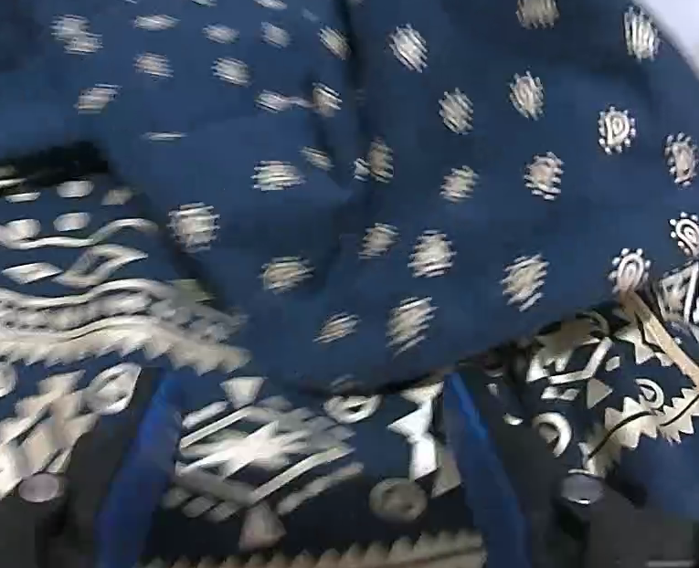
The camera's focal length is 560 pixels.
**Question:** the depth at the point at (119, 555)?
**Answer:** approx. 2.8 inches

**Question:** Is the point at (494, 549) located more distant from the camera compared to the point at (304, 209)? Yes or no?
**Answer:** no

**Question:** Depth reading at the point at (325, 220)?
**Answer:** approx. 6.7 inches

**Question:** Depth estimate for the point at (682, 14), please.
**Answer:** approx. 36.0 inches

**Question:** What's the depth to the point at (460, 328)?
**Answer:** approx. 5.7 inches

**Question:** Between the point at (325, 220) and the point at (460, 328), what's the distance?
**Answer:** approx. 2.1 inches

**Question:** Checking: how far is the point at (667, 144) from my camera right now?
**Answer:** approx. 5.7 inches

